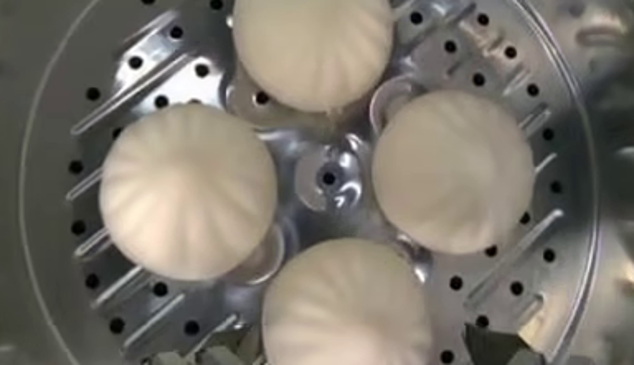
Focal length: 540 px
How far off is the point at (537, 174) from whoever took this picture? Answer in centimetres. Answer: Somewhere near 27 cm.
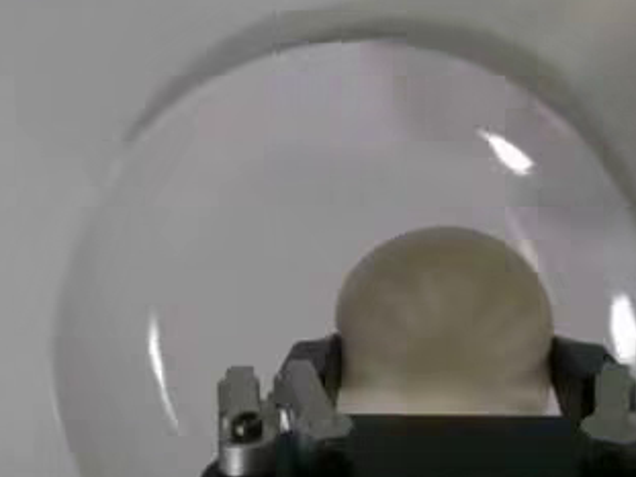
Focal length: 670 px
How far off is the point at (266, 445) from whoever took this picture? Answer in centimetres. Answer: Somewhere near 15 cm.
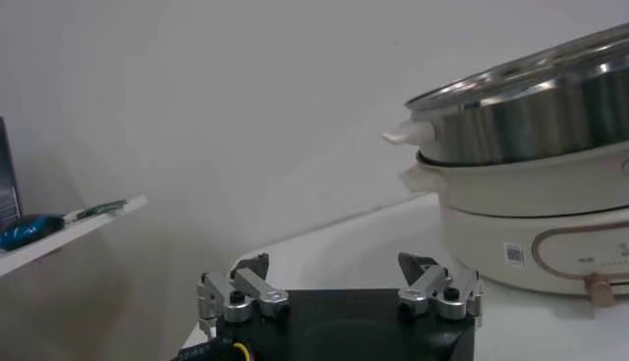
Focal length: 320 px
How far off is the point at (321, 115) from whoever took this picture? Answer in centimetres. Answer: Somewhere near 69 cm.
